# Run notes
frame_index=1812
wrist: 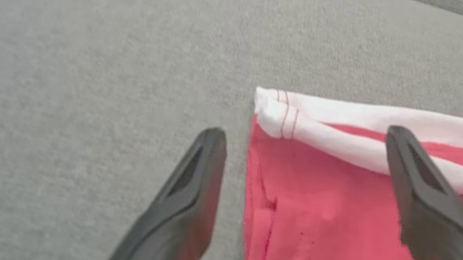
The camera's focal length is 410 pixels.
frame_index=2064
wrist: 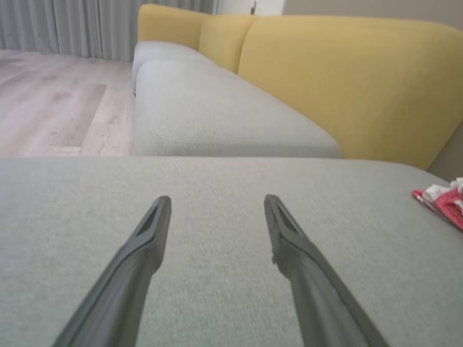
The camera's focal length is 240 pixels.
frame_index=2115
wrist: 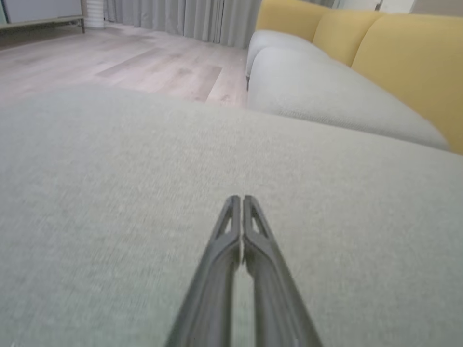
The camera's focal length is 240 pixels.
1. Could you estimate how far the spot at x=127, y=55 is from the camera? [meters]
Looks like 2.053 m.
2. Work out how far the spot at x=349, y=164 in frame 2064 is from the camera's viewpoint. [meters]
That's 0.474 m.
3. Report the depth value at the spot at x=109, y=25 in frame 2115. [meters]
Roughly 3.134 m.
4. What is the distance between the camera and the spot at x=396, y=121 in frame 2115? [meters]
Depth: 0.635 m.
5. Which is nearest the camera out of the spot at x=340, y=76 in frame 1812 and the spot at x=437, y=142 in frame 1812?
The spot at x=437, y=142 in frame 1812 is the nearer one.
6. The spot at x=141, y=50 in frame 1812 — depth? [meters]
Its depth is about 0.247 m.
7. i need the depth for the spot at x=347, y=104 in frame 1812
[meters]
About 0.221 m from the camera.
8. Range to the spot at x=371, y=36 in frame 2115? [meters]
The spot at x=371, y=36 in frame 2115 sits about 1.318 m away.
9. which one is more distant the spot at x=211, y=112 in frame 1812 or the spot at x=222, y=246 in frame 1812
The spot at x=211, y=112 in frame 1812 is further.
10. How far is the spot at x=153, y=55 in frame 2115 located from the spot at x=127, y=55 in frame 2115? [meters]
Roughly 0.247 m in a straight line.
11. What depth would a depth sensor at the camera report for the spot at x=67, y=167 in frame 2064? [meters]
0.287 m, roughly.
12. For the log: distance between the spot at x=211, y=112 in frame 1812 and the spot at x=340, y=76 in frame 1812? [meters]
Roughly 0.092 m in a straight line.
